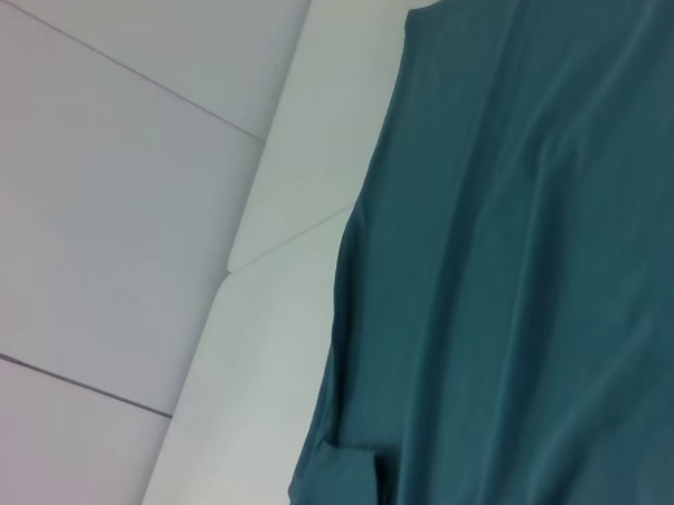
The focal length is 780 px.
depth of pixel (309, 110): 38 inches
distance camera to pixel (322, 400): 23 inches
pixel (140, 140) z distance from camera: 39 inches
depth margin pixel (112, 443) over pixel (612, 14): 16 inches
